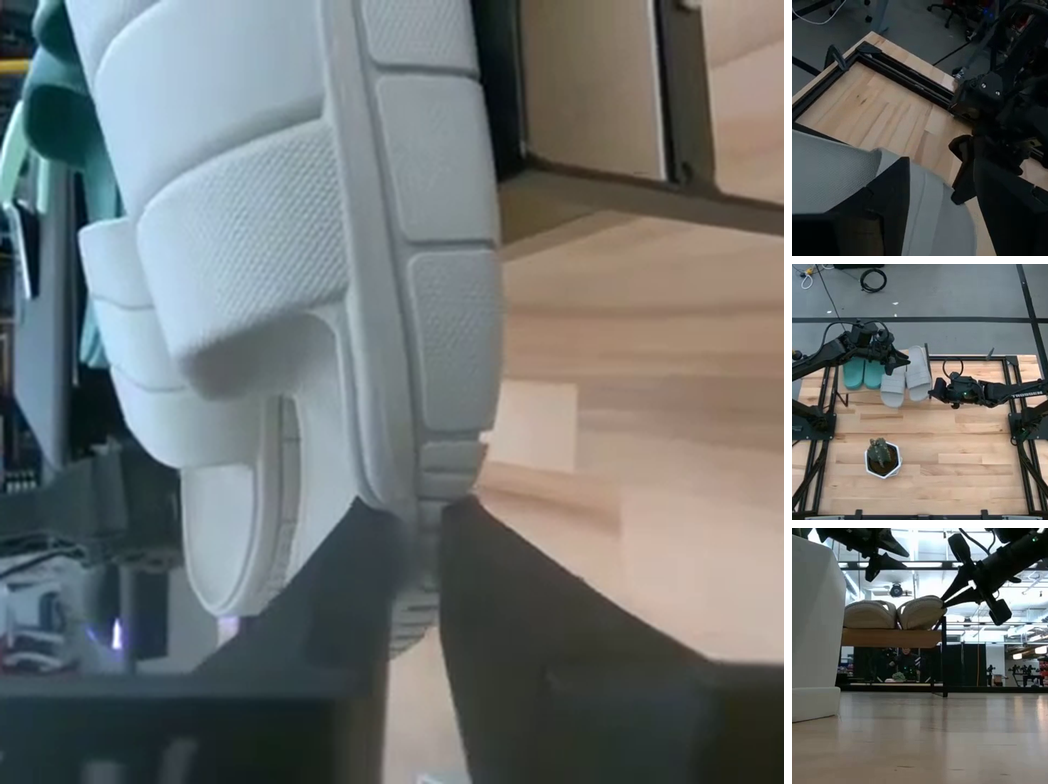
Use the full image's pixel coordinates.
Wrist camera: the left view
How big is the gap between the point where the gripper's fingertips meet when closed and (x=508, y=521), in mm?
273

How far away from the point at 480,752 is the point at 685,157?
0.102 m

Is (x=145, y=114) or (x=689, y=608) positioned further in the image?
(x=689, y=608)

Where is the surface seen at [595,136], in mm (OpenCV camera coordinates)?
(32, -41, 116)

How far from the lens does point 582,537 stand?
1.082ft

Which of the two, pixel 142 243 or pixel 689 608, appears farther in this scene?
pixel 689 608

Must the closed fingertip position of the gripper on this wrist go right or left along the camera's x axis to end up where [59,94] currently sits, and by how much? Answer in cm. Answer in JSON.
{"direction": "left", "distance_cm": 16.0}

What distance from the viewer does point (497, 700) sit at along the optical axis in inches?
2.96

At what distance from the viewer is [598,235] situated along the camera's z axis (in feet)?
1.055

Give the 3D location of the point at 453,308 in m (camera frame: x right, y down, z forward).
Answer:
(0.009, -0.012, 0.104)

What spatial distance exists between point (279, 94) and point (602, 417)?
0.823 ft

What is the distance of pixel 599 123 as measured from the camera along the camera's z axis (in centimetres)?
11.6

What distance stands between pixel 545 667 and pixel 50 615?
6.075 meters

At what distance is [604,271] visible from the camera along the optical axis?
0.319 meters

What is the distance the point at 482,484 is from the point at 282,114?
309 millimetres

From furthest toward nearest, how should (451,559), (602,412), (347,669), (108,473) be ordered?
1. (108,473)
2. (602,412)
3. (451,559)
4. (347,669)

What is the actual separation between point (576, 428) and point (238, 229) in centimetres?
25.6

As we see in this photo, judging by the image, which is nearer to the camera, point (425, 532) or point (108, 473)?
point (425, 532)

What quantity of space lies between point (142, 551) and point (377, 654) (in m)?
0.500

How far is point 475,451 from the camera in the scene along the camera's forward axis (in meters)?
0.108

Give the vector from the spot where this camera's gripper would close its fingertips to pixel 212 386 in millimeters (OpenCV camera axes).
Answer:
(-36, -20, 15)

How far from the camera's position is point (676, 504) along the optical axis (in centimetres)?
28.9

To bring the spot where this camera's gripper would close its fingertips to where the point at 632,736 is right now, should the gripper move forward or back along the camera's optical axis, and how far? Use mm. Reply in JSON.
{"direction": "back", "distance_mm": 61}

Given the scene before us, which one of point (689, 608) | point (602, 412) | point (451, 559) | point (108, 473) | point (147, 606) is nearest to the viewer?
point (451, 559)

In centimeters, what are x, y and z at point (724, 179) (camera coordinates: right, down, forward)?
(12.4, -7.9, 27.1)

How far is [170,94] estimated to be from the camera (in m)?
0.107

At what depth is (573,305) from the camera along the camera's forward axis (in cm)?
33.4
